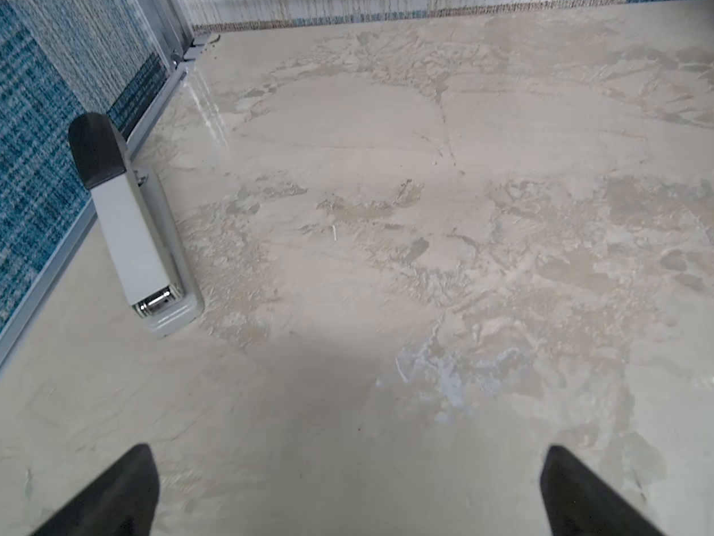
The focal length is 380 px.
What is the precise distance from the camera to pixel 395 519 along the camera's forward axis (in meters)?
0.163

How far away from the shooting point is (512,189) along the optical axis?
0.799 ft

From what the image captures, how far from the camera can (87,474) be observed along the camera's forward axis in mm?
189

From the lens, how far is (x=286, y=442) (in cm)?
18.4

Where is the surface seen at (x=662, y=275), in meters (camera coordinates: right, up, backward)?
(0.163, -0.004, -0.200)

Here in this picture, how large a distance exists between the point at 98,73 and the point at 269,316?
32.2 centimetres

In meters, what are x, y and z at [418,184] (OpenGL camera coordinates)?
(0.041, 0.054, -0.256)

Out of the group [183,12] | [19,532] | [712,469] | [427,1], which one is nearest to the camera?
[712,469]

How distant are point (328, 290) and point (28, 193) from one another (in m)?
0.270

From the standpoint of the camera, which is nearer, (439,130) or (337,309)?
(337,309)

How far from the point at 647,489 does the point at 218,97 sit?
38.9cm

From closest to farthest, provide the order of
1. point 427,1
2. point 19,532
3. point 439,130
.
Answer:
point 19,532, point 439,130, point 427,1

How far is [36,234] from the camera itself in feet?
1.028

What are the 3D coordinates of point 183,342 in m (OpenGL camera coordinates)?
(-0.097, -0.039, -0.219)

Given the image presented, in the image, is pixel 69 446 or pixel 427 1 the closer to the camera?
pixel 69 446

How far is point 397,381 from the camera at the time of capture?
192 millimetres

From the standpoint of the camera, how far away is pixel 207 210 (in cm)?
27.3

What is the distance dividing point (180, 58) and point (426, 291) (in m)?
0.386

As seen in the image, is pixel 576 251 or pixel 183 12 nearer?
pixel 576 251

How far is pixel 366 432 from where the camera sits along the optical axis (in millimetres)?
182

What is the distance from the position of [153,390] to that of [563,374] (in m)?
0.208

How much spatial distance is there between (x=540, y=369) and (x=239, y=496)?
0.150 m

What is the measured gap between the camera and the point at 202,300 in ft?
0.764
